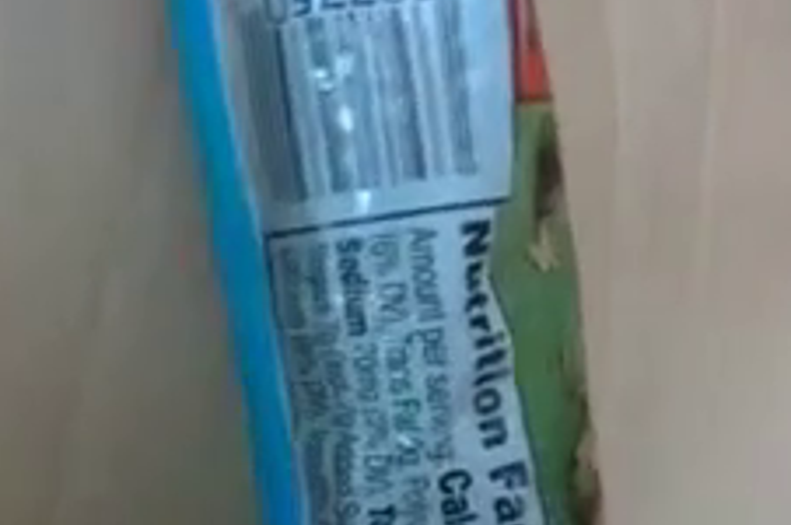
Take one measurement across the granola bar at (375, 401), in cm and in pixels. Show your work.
Actual span ≈ 2.4 cm
Edge pixels: (251, 423), (582, 365)
Span in pixels = √((582 − 251)² + (423 − 365)²) = 336 px
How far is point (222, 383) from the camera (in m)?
0.091
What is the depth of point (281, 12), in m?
0.072
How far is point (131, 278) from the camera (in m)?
0.089
